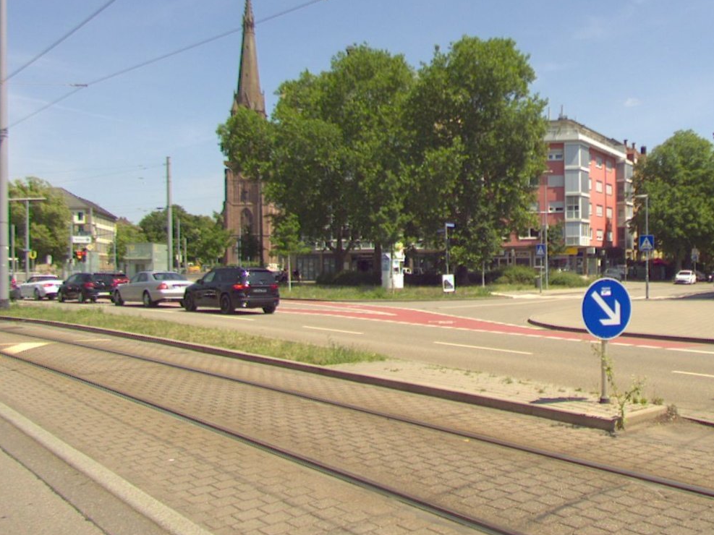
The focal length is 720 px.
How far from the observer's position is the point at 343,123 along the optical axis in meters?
65.7

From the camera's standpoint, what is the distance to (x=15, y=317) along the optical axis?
24.2 m

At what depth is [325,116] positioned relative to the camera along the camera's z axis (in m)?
62.1

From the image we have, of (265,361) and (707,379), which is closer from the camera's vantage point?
(707,379)

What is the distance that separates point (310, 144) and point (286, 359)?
46.8m

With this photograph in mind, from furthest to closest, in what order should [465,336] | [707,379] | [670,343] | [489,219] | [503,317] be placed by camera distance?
[489,219], [503,317], [465,336], [670,343], [707,379]

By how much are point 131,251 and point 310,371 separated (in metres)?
71.8

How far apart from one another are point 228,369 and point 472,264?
4267cm

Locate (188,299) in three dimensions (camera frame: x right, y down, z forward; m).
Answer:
(-6.14, 1.15, 28.35)

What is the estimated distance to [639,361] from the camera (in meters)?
11.8

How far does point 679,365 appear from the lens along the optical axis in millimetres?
11178

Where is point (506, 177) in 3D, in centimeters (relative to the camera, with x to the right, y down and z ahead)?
(1251, -735, 5927)

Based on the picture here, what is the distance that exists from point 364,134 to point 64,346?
4537 cm

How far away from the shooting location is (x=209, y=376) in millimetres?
10729

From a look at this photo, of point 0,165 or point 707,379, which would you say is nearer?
point 707,379

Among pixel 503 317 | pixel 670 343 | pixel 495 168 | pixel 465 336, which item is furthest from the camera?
pixel 495 168

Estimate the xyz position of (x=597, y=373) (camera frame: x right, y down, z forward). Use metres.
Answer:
(3.49, 1.51, 10.11)

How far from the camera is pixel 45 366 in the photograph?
40.5 ft

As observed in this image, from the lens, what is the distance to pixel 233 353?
492 inches

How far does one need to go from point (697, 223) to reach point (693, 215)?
891mm

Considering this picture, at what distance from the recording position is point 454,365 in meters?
11.6

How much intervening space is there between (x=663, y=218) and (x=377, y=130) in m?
35.1

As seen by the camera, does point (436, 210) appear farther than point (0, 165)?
Yes
